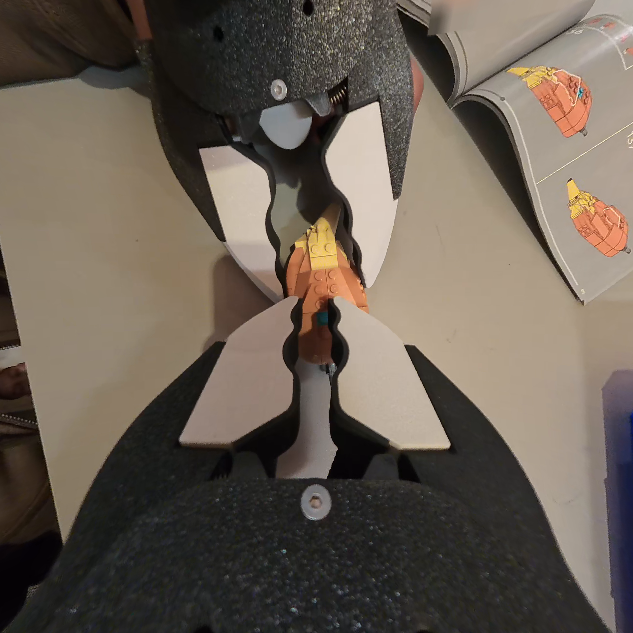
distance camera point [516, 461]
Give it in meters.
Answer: 0.061 meters
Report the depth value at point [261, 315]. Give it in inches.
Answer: 4.3 inches
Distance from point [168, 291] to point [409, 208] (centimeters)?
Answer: 18.1 centimeters
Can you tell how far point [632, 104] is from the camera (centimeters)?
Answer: 19.3 centimeters
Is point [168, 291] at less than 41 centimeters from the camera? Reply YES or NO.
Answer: YES
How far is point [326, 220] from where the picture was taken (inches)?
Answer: 6.4 inches
